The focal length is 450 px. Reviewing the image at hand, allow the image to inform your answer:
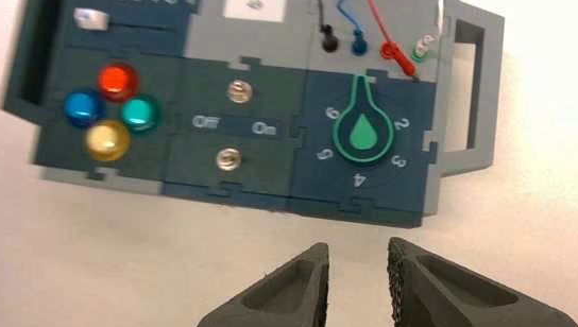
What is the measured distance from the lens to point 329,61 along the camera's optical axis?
0.35 metres

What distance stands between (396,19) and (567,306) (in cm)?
29.1

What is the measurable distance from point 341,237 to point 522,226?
0.541 feet

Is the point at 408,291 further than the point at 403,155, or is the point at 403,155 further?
the point at 403,155

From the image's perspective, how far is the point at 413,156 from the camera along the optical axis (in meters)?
0.33

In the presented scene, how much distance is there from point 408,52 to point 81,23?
0.856 ft

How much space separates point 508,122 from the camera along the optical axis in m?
0.40

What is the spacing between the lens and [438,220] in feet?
1.32

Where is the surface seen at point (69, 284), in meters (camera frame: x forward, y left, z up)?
(0.451, 0.208, -0.116)

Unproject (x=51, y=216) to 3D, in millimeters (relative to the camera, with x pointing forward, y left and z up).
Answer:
(463, 230, -52)

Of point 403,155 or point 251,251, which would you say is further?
point 251,251

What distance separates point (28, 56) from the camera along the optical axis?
1.290 ft

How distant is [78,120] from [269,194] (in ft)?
0.53

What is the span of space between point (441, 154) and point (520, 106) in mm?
137

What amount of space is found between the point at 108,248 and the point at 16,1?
280mm

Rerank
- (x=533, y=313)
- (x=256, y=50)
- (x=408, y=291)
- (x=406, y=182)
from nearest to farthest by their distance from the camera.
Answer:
(x=533, y=313) → (x=408, y=291) → (x=406, y=182) → (x=256, y=50)

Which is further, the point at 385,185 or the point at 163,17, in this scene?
the point at 163,17

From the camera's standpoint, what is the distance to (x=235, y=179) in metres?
0.35

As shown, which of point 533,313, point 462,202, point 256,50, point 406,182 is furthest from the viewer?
point 462,202

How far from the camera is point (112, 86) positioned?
14.41 inches

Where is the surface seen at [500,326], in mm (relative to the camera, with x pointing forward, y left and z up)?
(77, -38, -29)

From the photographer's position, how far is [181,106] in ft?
1.19

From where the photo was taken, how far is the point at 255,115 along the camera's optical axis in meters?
0.35
